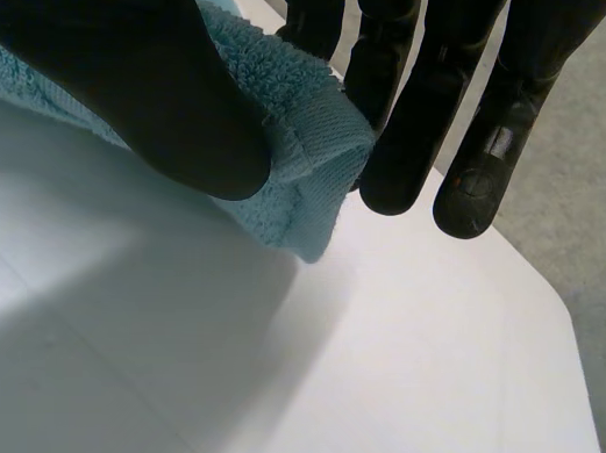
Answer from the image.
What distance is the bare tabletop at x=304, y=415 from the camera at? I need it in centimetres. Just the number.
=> 21
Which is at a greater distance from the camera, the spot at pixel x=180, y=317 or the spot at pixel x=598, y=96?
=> spot at pixel x=598, y=96
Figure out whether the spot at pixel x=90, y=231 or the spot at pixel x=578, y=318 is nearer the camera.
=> spot at pixel x=90, y=231
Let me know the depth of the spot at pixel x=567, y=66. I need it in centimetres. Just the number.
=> 54
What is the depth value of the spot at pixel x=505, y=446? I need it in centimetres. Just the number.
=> 30
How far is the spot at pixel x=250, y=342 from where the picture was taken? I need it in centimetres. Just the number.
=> 22
